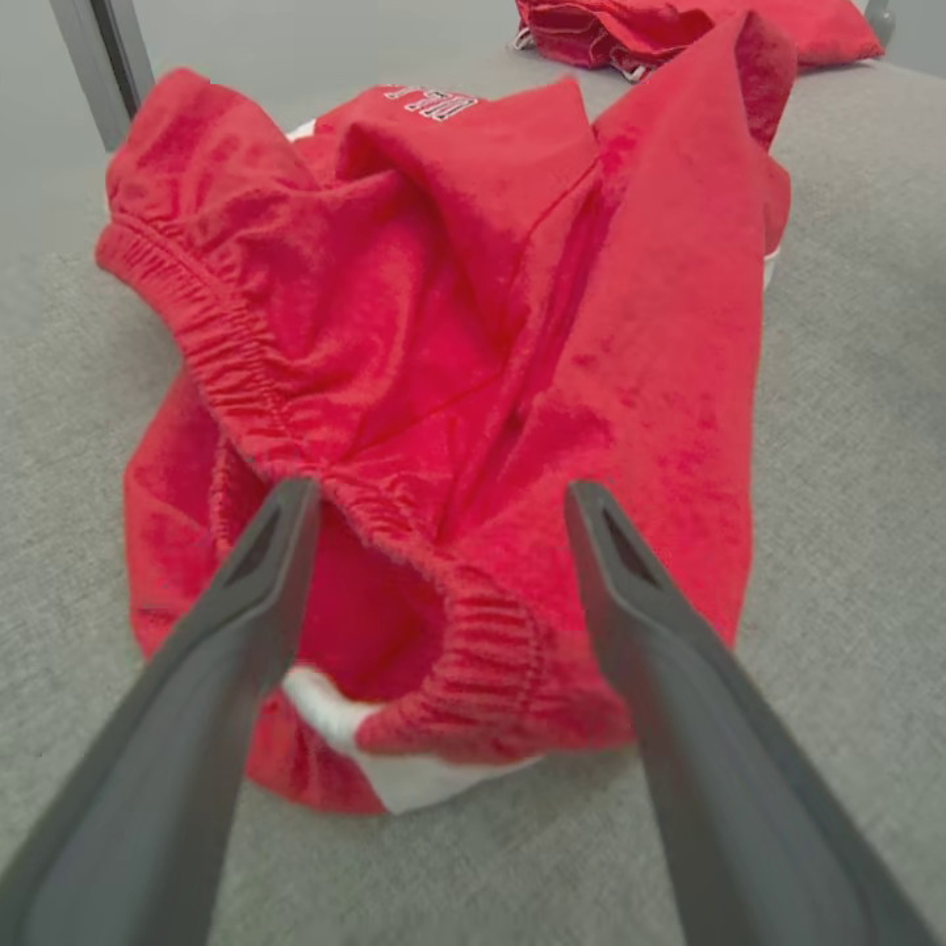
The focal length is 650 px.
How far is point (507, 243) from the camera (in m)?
0.178
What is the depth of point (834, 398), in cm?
20.2
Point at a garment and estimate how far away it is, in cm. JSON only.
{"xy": [447, 280], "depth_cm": 19.5}
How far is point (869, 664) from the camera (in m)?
0.151
